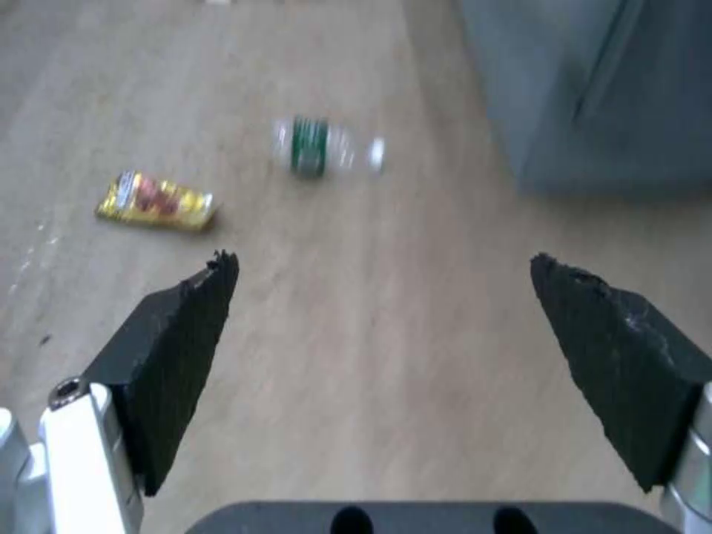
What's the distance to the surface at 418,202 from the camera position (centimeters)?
About 56.5 cm.
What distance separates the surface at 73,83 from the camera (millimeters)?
About 726 mm.
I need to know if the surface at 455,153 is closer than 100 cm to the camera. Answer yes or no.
Yes.
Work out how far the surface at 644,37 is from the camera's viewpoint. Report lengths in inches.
It's 13.3 in away.
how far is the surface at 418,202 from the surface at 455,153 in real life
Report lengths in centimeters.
Roughly 11.3 cm in a straight line.
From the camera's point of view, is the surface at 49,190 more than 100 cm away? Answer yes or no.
No.
